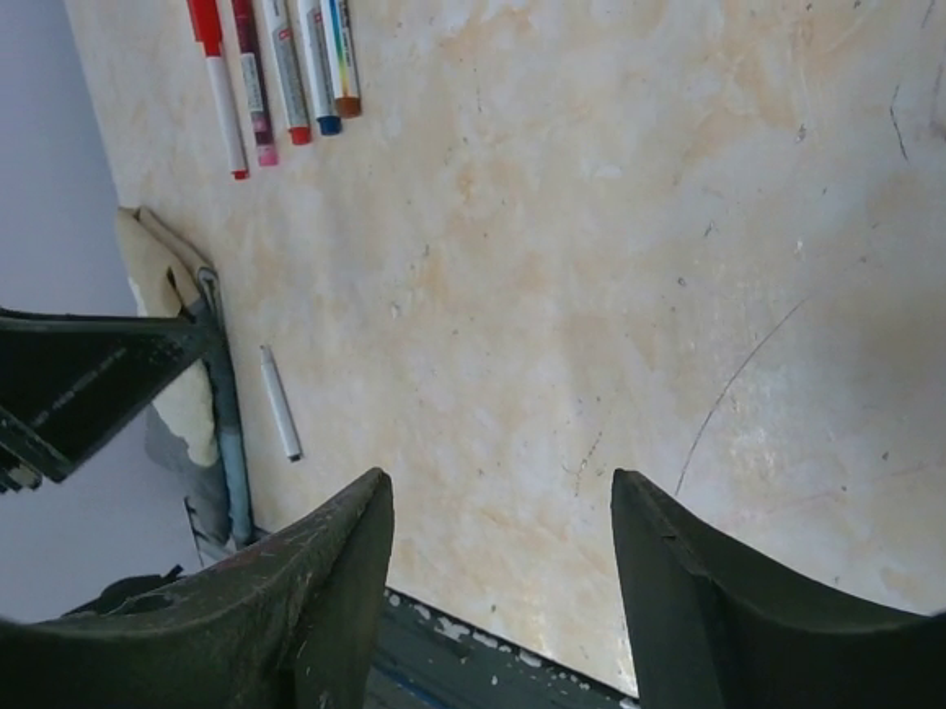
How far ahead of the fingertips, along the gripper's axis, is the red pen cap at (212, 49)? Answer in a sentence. In the pointing direction, the distance still to close between the jaws and the red pen cap at (212, 49) is 12.8 inches.
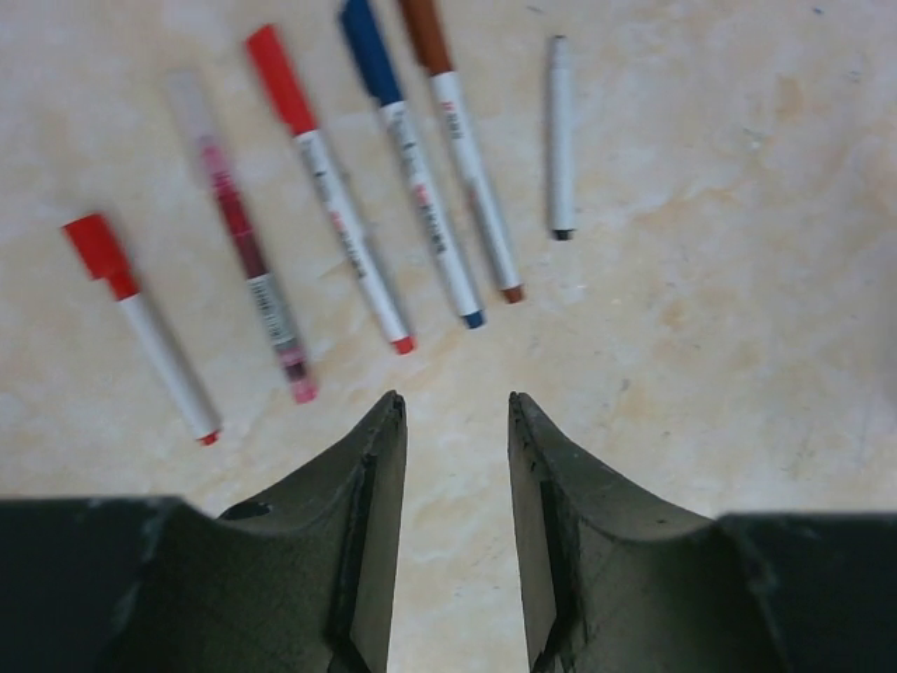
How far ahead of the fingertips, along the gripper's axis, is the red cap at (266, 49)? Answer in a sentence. In the pointing direction, the distance still to close between the jaws and the red cap at (266, 49) is 5.2 inches.
